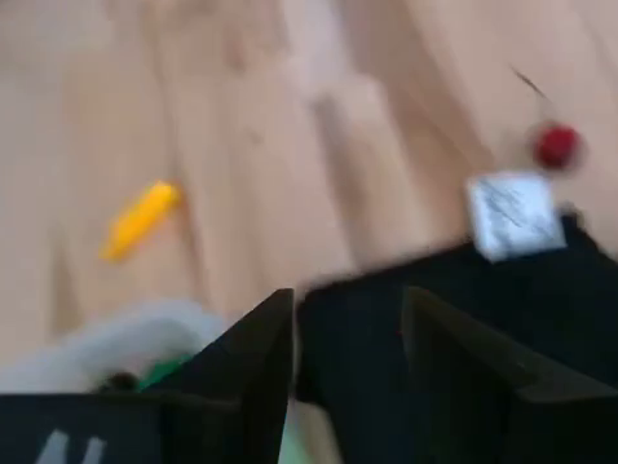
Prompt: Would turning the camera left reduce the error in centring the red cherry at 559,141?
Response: No.

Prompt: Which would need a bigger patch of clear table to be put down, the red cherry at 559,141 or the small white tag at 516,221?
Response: The small white tag.

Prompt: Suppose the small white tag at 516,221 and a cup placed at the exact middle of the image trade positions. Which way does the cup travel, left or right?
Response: Right.

